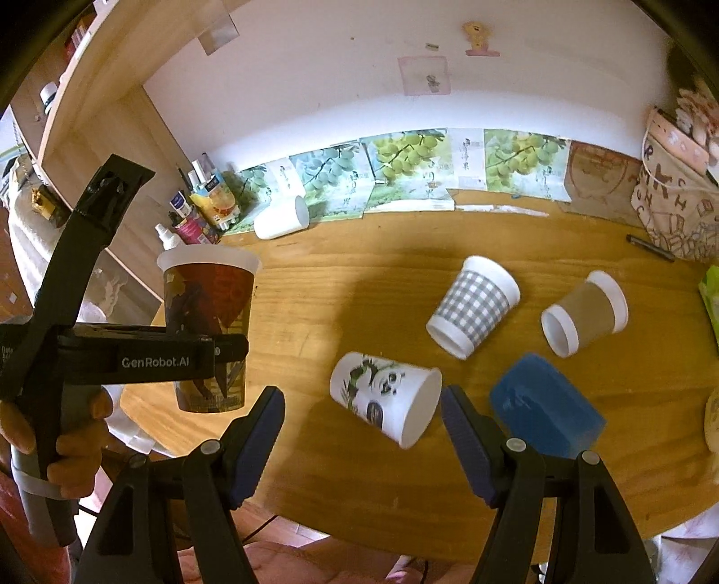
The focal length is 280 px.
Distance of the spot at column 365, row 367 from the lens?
0.237 m.
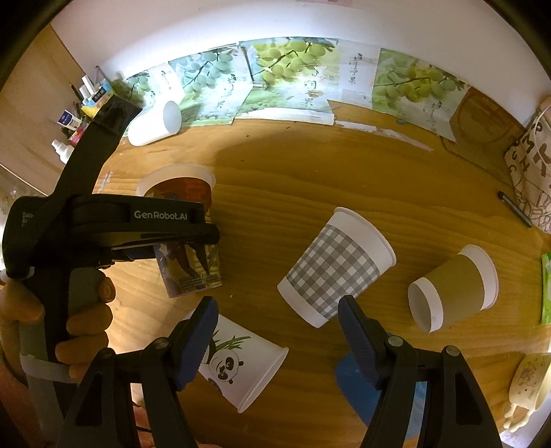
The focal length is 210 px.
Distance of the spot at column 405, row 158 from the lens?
0.236 m.
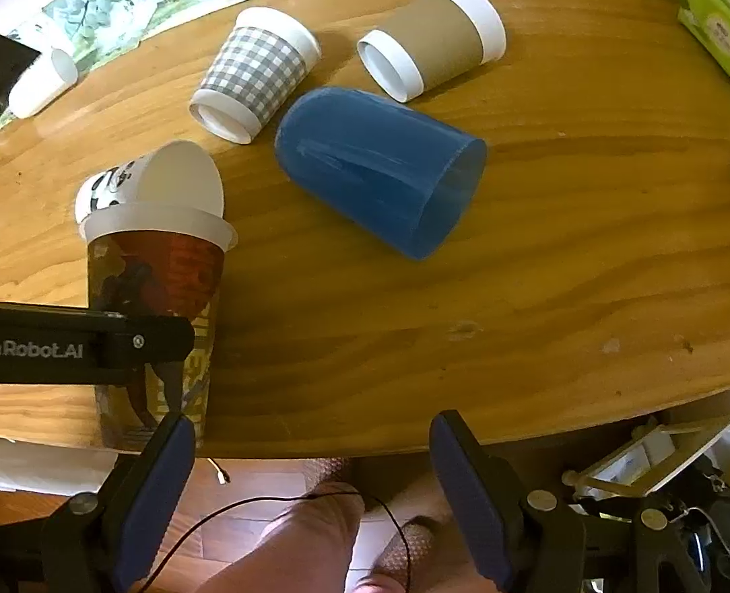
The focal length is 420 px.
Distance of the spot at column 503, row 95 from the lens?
0.259 m.
